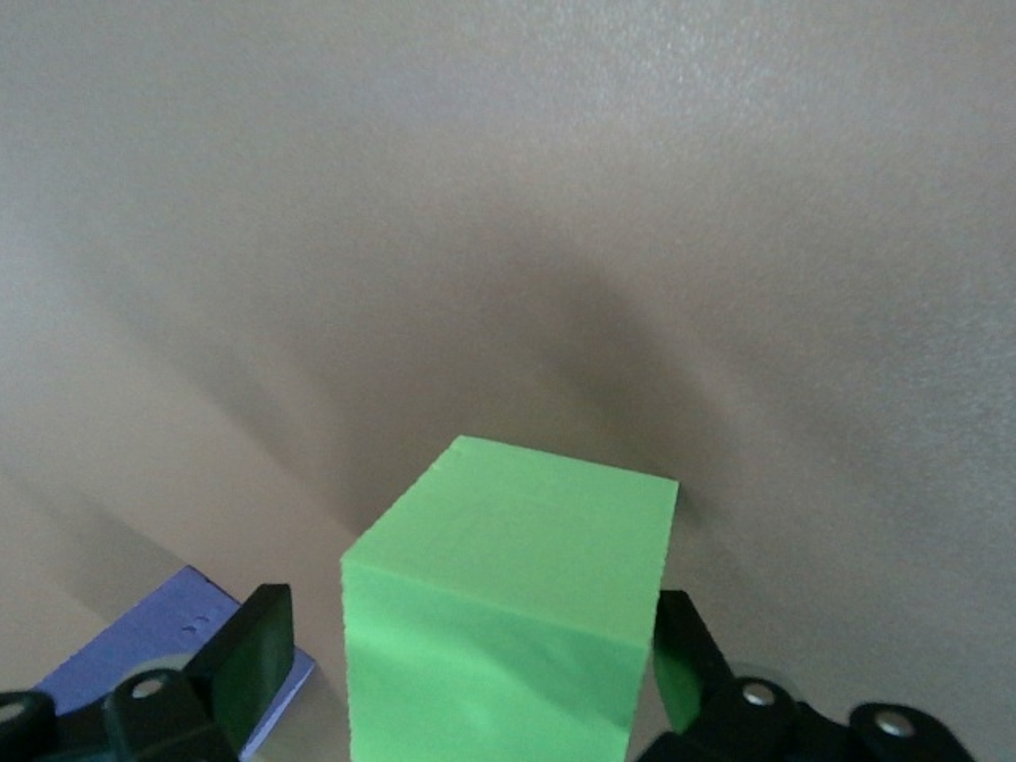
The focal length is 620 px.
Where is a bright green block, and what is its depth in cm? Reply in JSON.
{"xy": [502, 588], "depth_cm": 11.6}
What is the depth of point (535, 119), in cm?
13.7
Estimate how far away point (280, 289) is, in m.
0.173
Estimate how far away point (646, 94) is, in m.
0.128
